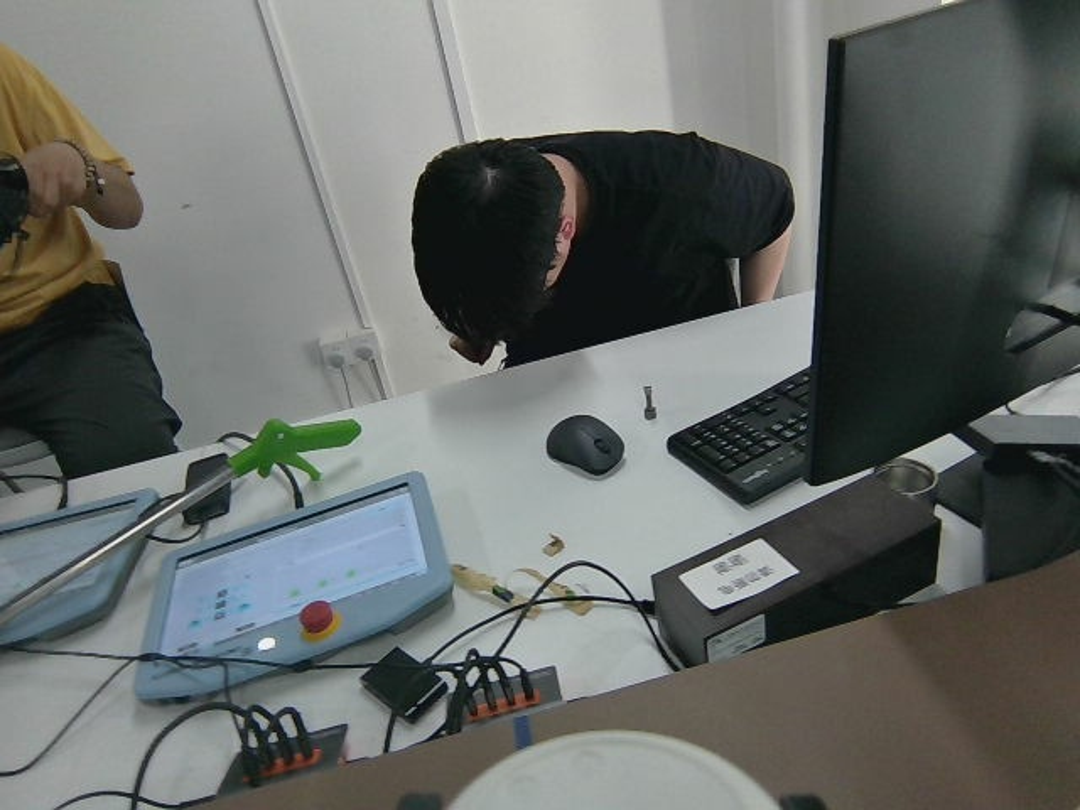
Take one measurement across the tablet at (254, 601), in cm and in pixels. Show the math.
Real size ≈ 29.5 cm
Edges: (145, 638), (441, 539)
Size in pixels = √((441 − 145)² + (638 − 539)²) = 312 px
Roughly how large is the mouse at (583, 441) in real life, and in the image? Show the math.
Real size ≈ 9.0 cm
Edges: (552, 429), (621, 457)
Size in pixels = √((621 − 552)² + (457 − 429)²) = 74 px
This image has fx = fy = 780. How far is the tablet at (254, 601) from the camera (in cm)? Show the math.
Depth = focal length × real size ÷ size in pixels = 780 × 29.5 ÷ 312 = 73.8 cm
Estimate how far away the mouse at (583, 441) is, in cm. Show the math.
Depth = focal length × real size ÷ size in pixels = 780 × 9.0 ÷ 74 = 94.9 cm
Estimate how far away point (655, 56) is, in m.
2.17
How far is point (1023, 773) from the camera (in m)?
0.41
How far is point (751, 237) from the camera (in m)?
1.14
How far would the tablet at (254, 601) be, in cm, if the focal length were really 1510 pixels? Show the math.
Depth = focal length × real size ÷ size in pixels = 1510 × 29.5 ÷ 312 = 142.8 cm
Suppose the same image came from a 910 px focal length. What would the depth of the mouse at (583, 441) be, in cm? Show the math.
Depth = focal length × real size ÷ size in pixels = 910 × 9.0 ÷ 74 = 110.7 cm
